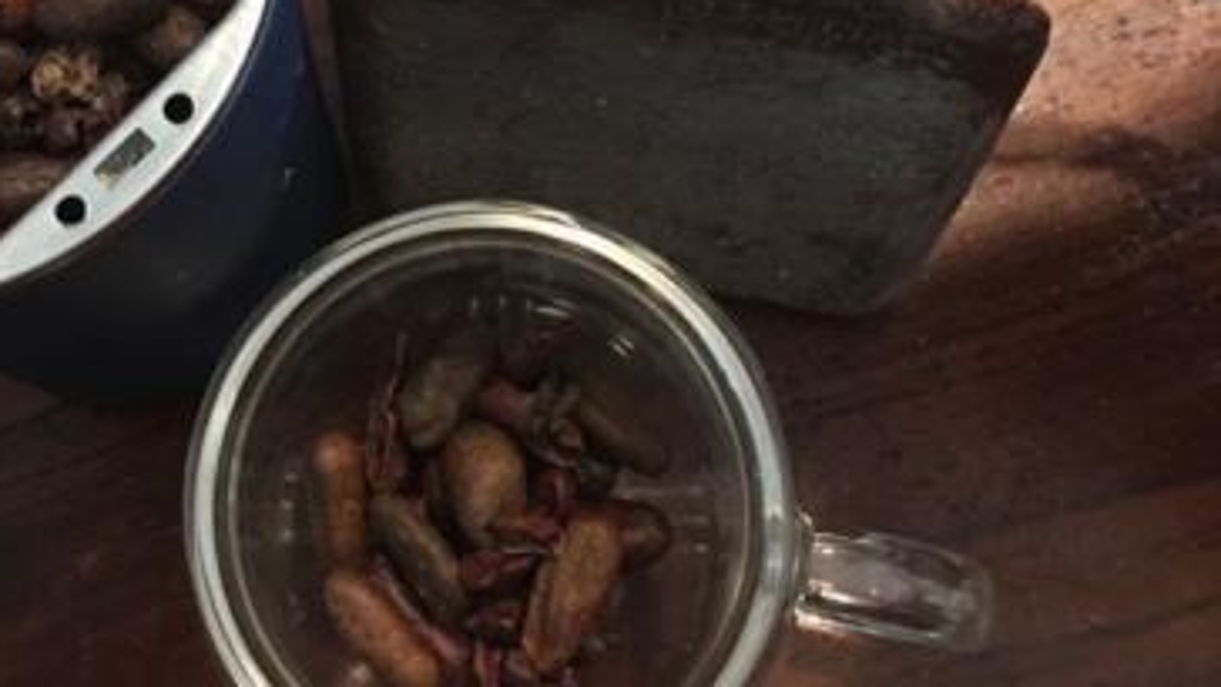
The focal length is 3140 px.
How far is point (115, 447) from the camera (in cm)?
47.9
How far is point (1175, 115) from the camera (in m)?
0.479
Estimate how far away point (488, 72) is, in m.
0.453
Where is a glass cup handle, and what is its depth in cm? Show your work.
Position in the image: (897, 591)
Endpoints: (806, 571), (987, 611)
Size in the image = √((987 − 806)² + (611 − 571)²) = 185 px
Actual size ≈ 2.6 cm
Depth = focal length × actual size / size in the image = 3140 × 2.6 / 185 = 44.1 cm
